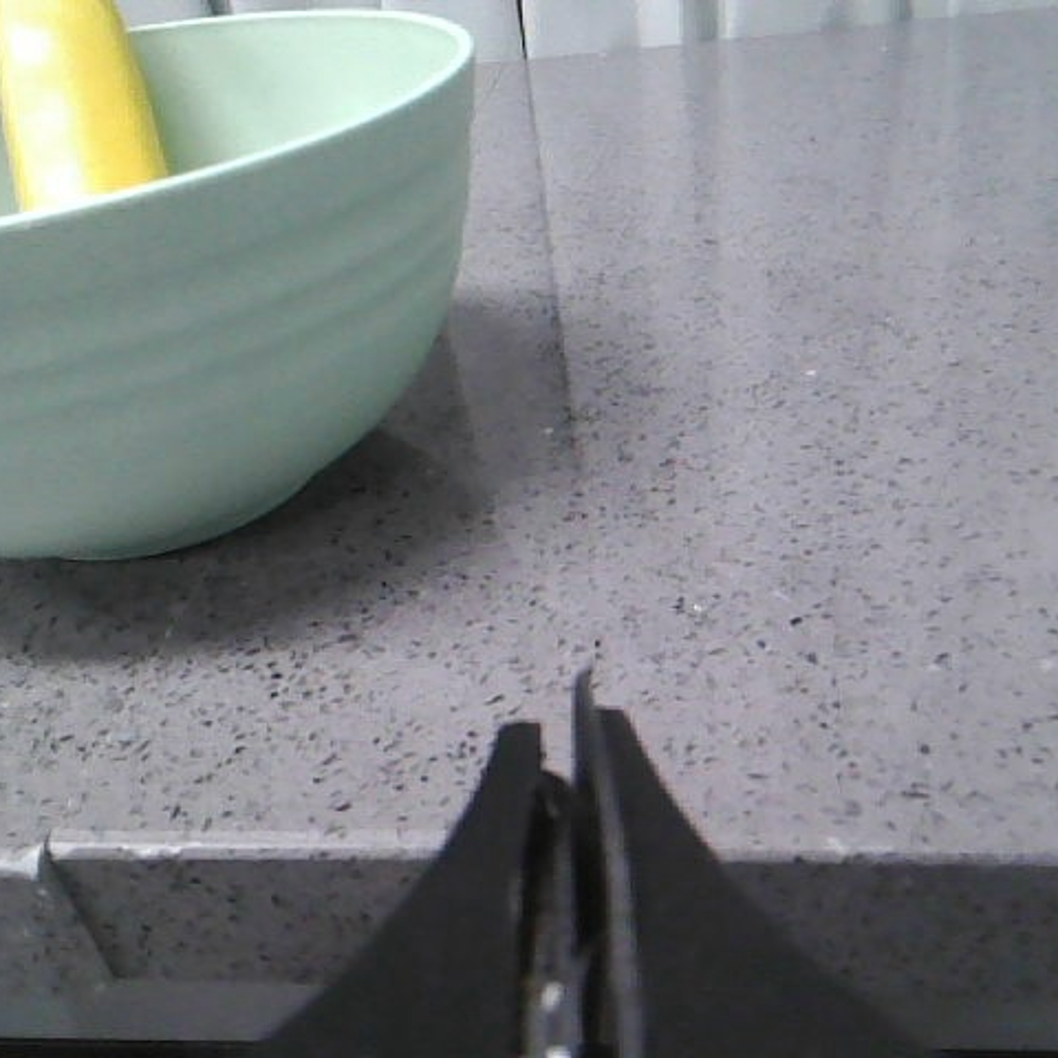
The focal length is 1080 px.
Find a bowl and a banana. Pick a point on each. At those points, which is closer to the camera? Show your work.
Bowl: pixel (137, 331), depth ≈ 18.4 cm
Banana: pixel (71, 100), depth ≈ 28.7 cm
Compare the depths: 18.4 < 28.7
Answer: bowl
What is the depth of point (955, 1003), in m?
0.183
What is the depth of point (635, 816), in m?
0.090
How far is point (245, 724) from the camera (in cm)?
21.1
